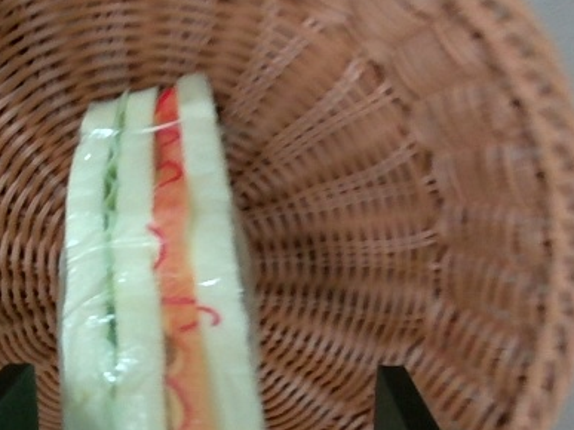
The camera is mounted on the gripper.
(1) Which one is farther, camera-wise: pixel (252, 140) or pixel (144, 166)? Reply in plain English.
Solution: The farther one is pixel (252, 140).
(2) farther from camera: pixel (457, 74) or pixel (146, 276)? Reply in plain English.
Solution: I'd go with pixel (457, 74).
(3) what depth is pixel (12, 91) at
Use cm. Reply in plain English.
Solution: That's 20.8 cm.
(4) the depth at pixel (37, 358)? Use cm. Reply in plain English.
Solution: I'd estimate 24.0 cm.
